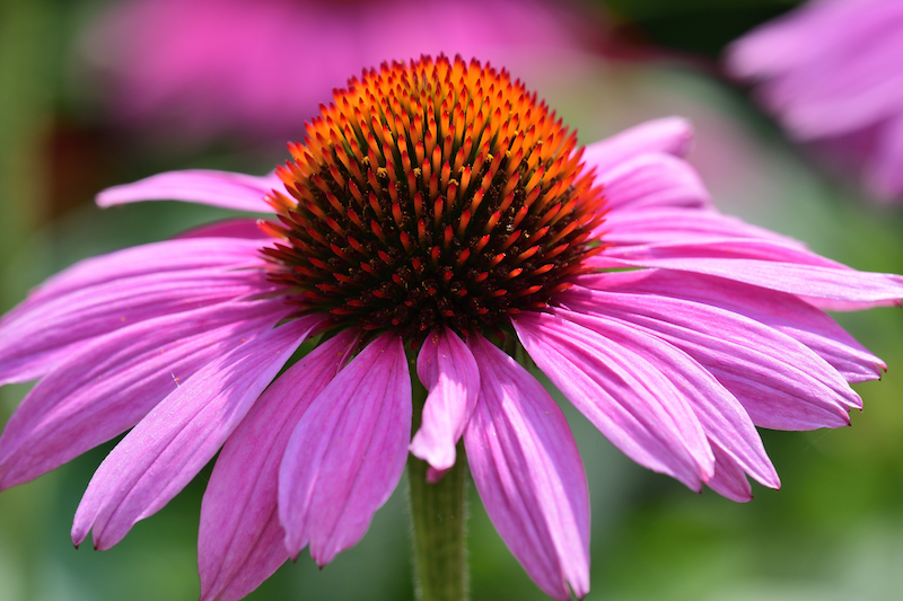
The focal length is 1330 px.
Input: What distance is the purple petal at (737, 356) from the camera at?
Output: 12.2 centimetres
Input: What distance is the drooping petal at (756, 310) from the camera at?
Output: 13.1 centimetres
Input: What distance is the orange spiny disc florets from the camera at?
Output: 13.7 centimetres
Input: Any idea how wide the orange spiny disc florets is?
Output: 3.5 centimetres
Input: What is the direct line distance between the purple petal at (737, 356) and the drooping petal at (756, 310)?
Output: 1.1 centimetres
